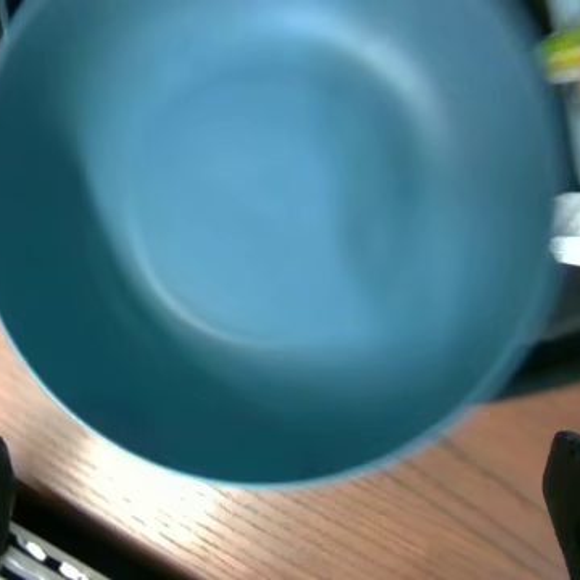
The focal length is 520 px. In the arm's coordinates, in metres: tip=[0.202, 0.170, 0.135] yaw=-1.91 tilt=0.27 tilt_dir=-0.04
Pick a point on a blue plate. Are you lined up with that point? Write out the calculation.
Blue plate: at (268, 178)
Going straight down, the gripper lands at: (305, 315)
Offset right in the image ≈ -0.018 m
Offset up in the image ≈ 0.059 m
Image right, in the arm's axes = (cos(yaw), sin(yaw)) = (cos(-1.91), sin(-1.91)) = (-0.333, -0.943)
Image up, in the arm's axes = (-sin(yaw), cos(yaw)) = (0.943, -0.333)
Move = offset right × image right + offset up × image up = -0.018 × (-0.333, -0.943) + 0.059 × (0.943, -0.333) = (0.062, -0.003) m
New position = tip + move = (0.202, 0.170) + (0.062, -0.003) = (0.264, 0.167) m
Length of the move = √(0.062² + (-0.003)²) = 0.062 m
Lined up (within 0.02 m)? 0.062 ≥ 0.02, so no
